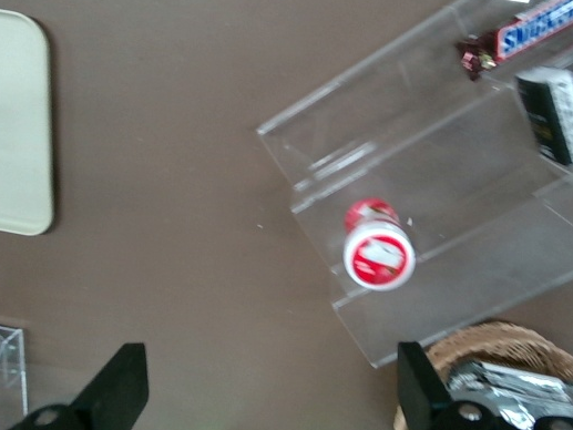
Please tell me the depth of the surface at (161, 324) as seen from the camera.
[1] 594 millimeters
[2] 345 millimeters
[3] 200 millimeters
1
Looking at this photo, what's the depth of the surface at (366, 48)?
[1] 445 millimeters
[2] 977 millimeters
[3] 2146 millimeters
1
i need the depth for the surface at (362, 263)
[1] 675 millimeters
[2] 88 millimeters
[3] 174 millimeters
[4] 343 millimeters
4
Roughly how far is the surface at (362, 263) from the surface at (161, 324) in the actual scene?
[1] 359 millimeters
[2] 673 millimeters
1
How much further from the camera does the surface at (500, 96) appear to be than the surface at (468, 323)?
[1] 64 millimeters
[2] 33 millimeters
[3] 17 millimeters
1
